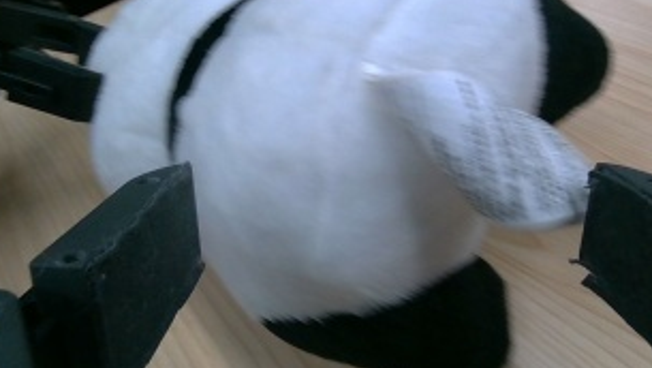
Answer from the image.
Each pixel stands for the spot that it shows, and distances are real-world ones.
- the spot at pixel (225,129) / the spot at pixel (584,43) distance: 13cm
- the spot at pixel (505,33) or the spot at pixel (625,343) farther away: the spot at pixel (625,343)
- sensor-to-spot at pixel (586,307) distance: 18cm
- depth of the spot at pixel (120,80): 20cm
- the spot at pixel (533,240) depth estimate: 21cm
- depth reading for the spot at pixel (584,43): 17cm
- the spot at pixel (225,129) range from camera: 13cm
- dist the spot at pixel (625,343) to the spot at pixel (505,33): 13cm
